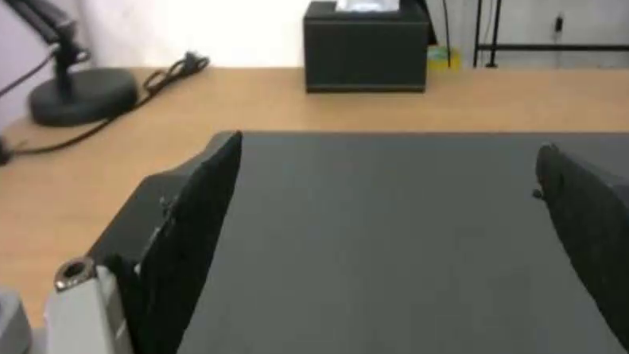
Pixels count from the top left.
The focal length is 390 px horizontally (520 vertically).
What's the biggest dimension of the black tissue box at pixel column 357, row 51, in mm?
192mm
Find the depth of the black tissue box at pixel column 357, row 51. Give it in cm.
61.7cm
